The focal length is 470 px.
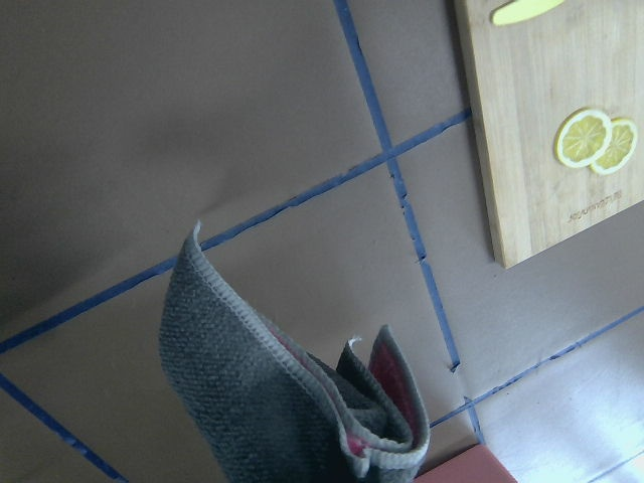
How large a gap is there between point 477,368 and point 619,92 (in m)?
0.355

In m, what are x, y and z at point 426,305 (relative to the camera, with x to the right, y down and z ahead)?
(0.116, 0.068, 0.523)

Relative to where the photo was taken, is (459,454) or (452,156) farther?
(459,454)

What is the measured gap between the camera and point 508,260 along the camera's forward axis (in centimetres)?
50.9

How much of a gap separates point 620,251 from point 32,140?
63.6 cm

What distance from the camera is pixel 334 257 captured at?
45.6cm

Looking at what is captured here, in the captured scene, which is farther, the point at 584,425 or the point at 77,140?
the point at 584,425

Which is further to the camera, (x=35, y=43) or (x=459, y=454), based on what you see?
(x=459, y=454)

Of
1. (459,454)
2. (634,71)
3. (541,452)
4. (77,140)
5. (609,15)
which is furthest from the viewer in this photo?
(541,452)

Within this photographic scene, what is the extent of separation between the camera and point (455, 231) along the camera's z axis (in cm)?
48.8

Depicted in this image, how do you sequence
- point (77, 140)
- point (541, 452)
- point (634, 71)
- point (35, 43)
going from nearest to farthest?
point (35, 43)
point (77, 140)
point (634, 71)
point (541, 452)

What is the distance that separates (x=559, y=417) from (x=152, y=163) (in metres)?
0.700

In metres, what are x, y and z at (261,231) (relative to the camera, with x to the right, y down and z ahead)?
(-0.055, -0.011, 0.418)

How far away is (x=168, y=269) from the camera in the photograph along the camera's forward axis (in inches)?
16.02

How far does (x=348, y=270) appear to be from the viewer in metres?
0.468

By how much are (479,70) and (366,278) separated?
0.218 m

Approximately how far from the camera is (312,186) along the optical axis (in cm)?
41.4

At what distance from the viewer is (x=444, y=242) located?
0.489 meters

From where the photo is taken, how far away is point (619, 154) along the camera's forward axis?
484 mm

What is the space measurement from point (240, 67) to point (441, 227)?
25.1cm

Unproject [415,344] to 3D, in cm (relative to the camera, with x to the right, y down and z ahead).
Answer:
(10.8, 11.7, 54.7)

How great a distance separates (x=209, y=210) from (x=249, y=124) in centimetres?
8.0

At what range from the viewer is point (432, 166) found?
44.2 cm
